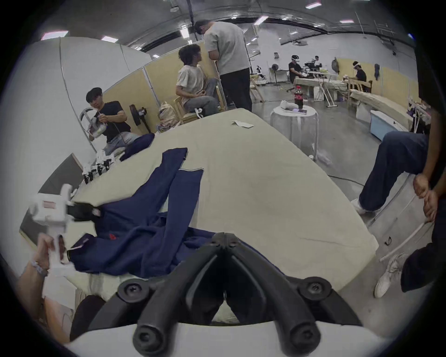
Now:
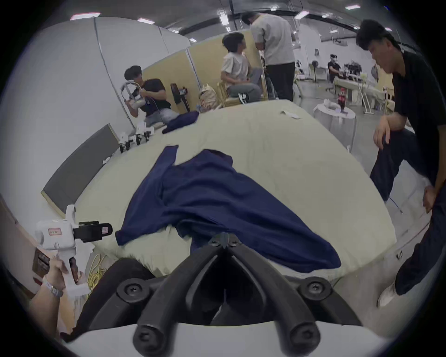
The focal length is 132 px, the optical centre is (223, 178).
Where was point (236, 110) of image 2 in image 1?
[190, 127]
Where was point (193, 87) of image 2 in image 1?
[152, 106]
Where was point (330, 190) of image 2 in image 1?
[283, 211]
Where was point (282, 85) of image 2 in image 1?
[238, 93]
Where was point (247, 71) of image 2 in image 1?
[202, 83]
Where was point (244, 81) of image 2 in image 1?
[200, 94]
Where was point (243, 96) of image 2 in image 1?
[199, 110]
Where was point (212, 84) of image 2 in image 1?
[169, 101]
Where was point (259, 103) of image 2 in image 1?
[214, 116]
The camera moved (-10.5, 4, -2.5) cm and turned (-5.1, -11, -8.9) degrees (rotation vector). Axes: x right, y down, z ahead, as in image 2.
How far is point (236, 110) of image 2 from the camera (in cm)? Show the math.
Same point in image 1: (190, 127)
Lens distortion: too large to triangulate
Depth by eye ≈ 89.2 cm
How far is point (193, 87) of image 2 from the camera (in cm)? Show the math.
Same point in image 1: (152, 106)
Lens distortion: too large to triangulate
Depth by eye ≈ 172.1 cm
